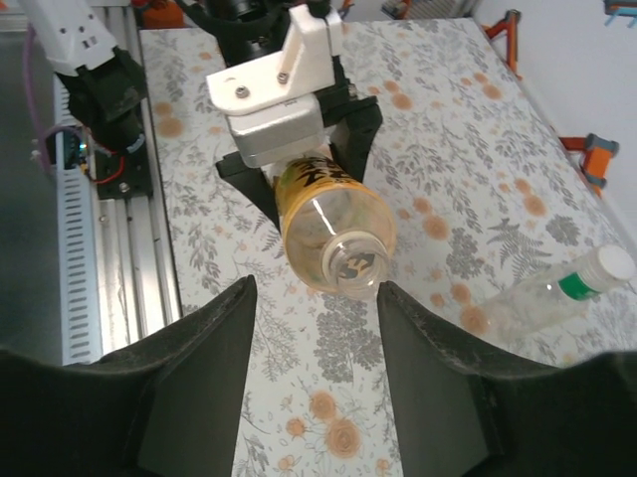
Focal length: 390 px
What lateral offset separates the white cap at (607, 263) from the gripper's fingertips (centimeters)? right 27.2
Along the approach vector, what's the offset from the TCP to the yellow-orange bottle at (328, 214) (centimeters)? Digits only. 5.3
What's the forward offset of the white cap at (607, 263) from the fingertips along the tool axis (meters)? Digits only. 0.136
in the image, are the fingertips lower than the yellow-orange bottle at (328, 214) yes
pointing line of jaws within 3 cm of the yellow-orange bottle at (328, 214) yes
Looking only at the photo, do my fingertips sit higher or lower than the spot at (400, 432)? higher
